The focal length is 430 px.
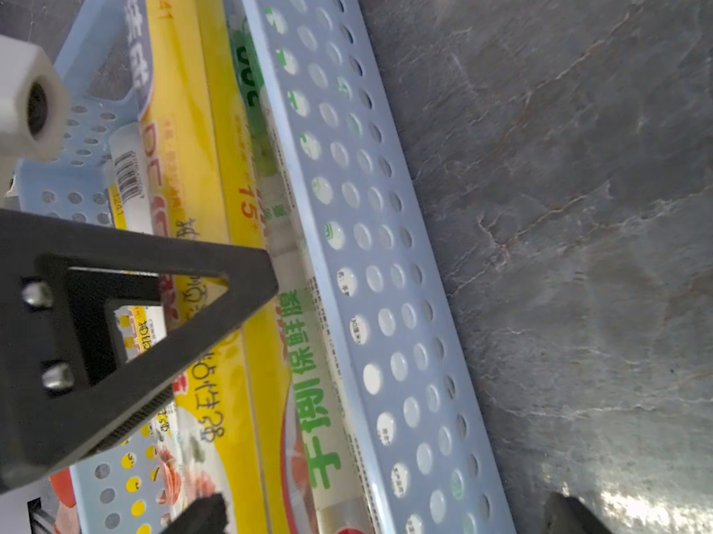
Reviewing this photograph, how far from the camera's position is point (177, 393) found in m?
0.14

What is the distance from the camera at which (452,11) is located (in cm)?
18.1

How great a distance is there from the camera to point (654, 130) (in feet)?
0.45

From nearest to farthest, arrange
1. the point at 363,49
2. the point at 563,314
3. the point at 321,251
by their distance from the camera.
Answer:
the point at 321,251
the point at 563,314
the point at 363,49

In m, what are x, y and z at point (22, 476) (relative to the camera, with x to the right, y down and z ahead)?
(-0.071, 0.042, 0.093)

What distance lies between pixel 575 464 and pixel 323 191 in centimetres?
13.3

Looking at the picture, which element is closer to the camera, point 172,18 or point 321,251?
point 321,251

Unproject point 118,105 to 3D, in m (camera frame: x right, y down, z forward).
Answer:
(-0.142, -0.090, 0.269)

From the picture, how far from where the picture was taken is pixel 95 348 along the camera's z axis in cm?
12.1

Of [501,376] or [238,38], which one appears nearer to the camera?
[501,376]

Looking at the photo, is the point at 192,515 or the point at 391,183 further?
the point at 391,183

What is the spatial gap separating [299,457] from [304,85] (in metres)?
0.12

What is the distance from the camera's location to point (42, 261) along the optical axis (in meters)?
0.11

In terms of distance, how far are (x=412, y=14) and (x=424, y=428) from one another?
0.538ft

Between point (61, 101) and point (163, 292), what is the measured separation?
0.07 meters

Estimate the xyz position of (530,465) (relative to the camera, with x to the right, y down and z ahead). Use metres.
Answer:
(0.071, 0.075, 0.167)

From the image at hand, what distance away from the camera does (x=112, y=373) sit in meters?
0.11

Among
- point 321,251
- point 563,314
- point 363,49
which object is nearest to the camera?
point 321,251

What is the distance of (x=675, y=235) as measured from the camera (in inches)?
5.29

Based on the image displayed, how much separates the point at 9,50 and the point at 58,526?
621 millimetres

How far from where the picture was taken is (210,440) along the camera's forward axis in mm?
139

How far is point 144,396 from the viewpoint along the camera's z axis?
0.11 m
